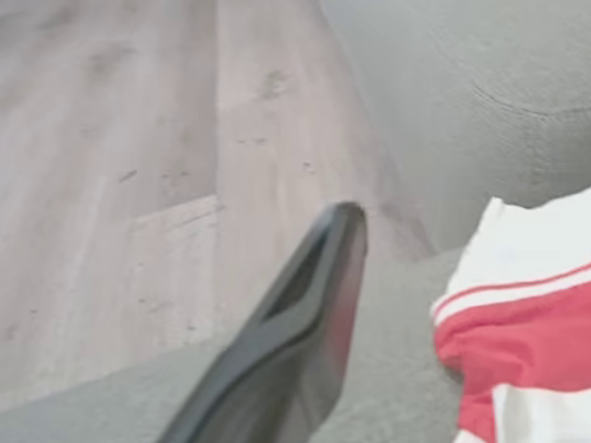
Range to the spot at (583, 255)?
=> 24.6cm
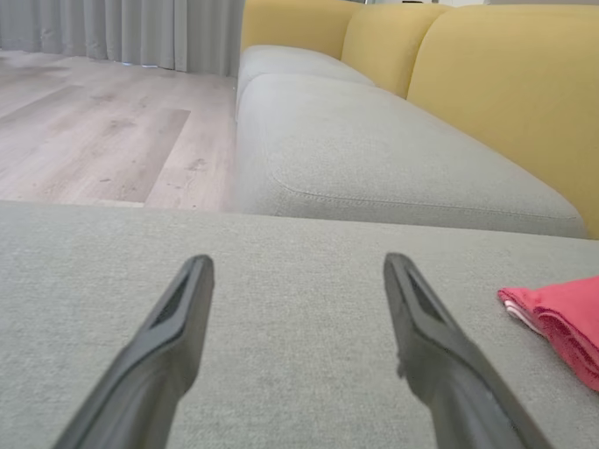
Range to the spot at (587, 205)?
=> 74.5cm
